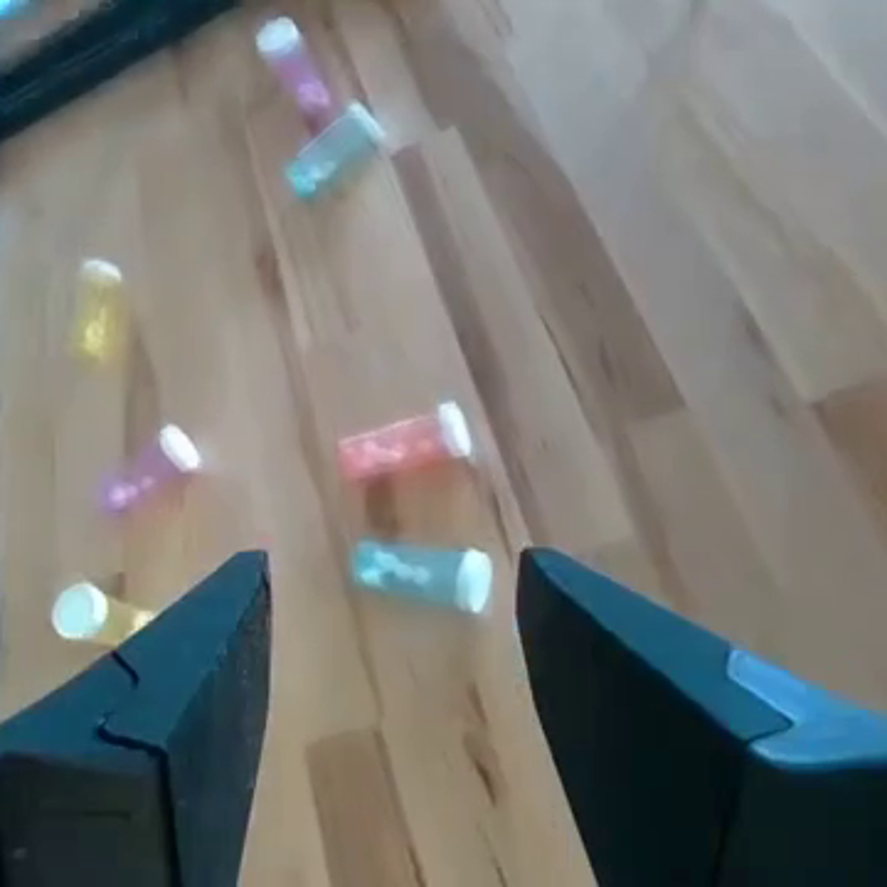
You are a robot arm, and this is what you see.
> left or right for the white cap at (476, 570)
Right!
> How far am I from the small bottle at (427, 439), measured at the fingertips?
Distance is 11.9 inches.
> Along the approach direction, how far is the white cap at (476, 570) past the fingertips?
8.9 inches forward.
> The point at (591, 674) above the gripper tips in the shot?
No.
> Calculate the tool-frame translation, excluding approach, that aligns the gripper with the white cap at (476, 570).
Go 2.1 inches right and 5.0 inches down.
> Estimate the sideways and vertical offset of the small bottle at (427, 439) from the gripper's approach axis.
Go 1.5 inches right and 3.4 inches down.
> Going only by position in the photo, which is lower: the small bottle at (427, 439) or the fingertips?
The fingertips are lower in the photo.
